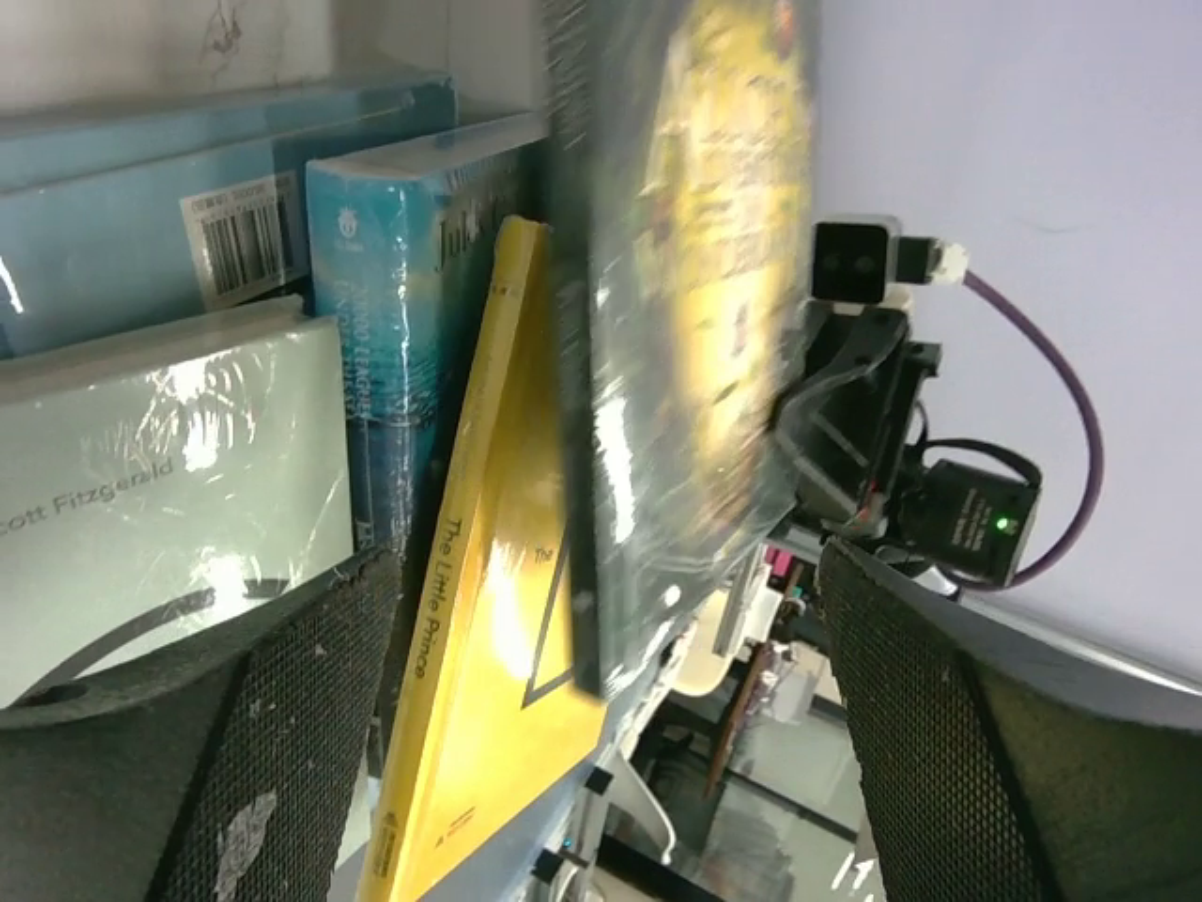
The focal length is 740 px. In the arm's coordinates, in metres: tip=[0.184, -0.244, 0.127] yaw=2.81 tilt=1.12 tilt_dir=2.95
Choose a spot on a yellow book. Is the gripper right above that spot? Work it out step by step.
Yellow book: at (494, 722)
Spot straight below the gripper: (298, 429)
Error right in the image ≈ 0.003 m
Error up in the image ≈ -0.120 m
Image right, in the arm's axes = (cos(yaw), sin(yaw)) = (cos(2.81), sin(2.81)) = (-0.946, 0.326)
Image up, in the arm's axes = (-sin(yaw), cos(yaw)) = (-0.326, -0.946)
Move = error right * image right + error up * image up = 0.003 * (-0.946, 0.326) + (-0.120) * (-0.326, -0.946) = (0.036, 0.114) m
Target = tip + move = (0.184, -0.244) + (0.036, 0.114) = (0.220, -0.130) m
Length of the move = sqrt(0.036^2 + 0.114^2) = 0.120 m
Lined up (within 0.02 m)? 0.120 >= 0.02, so no
